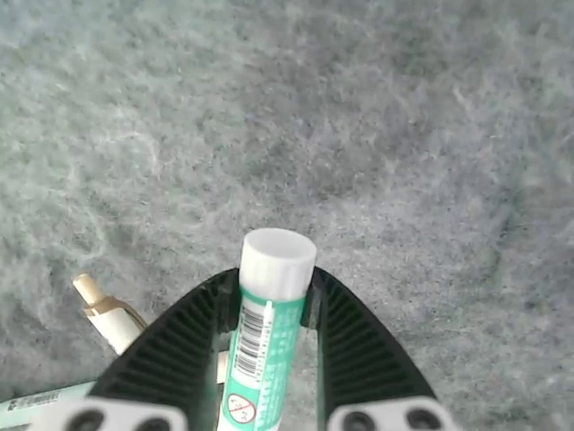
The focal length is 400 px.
the glue stick at pixel (270, 337) z distance from camera - 118 millimeters
point (351, 392) z distance from camera - 83 millimeters
point (443, 135) depth from viewpoint - 135 millimeters
point (373, 27) depth - 127 millimeters
camera depth of point (146, 282) - 164 millimeters
direct distance point (287, 409)–point (351, 392) - 109 millimeters
distant one of point (447, 234), point (287, 409) - Point (287, 409)
distance from the glue stick at pixel (270, 337) to point (447, 234) - 74 millimeters
